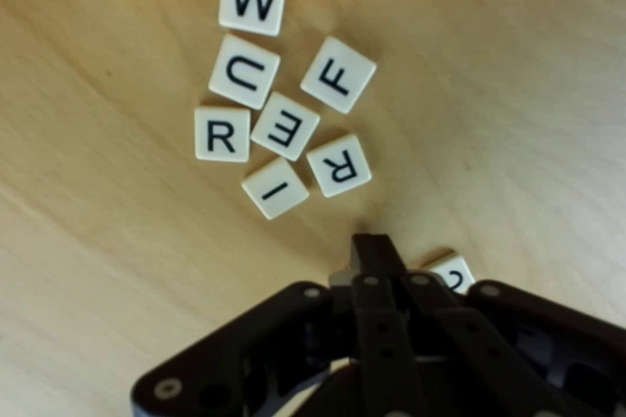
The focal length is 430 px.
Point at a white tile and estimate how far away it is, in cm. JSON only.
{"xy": [341, 70], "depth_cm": 13.8}
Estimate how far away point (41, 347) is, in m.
0.19
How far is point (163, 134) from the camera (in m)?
0.15
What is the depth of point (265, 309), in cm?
11.3
